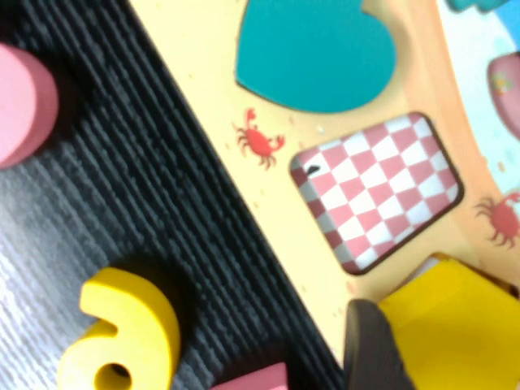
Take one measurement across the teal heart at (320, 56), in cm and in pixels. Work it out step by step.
Real size ≈ 3.4 cm
Edge pixels: (238, 56), (395, 56)
Apparent size = 395 - 238 = 157 px
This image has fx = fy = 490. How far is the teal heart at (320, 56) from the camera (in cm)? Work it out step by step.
Distance from the camera = focal length × real size / apparent size = 490 × 3.4 / 157 = 10.6 cm
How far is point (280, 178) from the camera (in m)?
0.118
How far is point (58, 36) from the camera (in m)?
0.118
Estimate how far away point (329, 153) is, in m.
0.119
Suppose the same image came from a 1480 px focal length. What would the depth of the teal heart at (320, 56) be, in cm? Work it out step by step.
Distance from the camera = focal length × real size / apparent size = 1480 × 3.4 / 157 = 32.1 cm
